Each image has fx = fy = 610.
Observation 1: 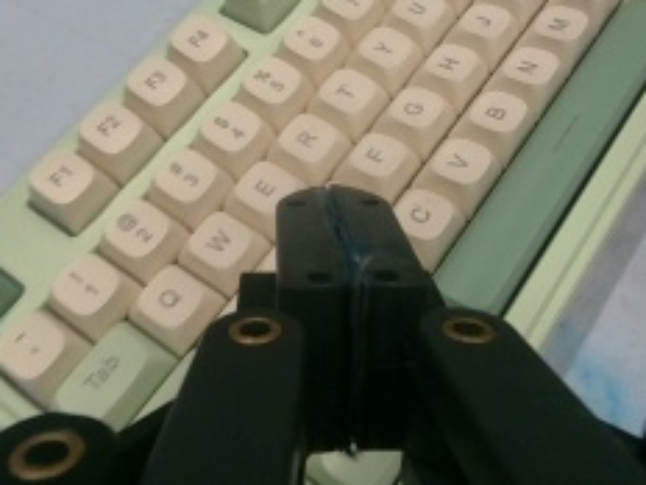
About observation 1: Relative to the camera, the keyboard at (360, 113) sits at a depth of 6.6 inches.
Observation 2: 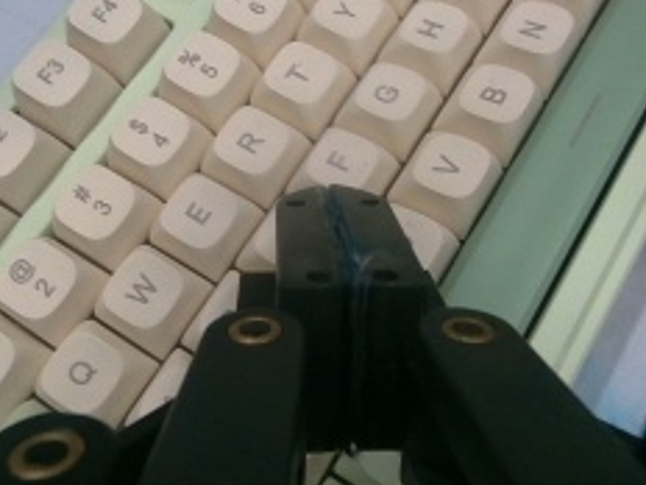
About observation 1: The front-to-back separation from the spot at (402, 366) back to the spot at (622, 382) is 2.7 inches.
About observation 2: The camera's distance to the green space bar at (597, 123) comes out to 4.8 inches.
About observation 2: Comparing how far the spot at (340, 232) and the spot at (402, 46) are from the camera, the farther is the spot at (402, 46).
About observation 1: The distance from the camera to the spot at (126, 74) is 9.1 inches.
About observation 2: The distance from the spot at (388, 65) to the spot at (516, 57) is 1.0 inches.
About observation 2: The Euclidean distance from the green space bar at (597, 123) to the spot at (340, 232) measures 2.4 inches.
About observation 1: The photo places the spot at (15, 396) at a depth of 5.4 inches.
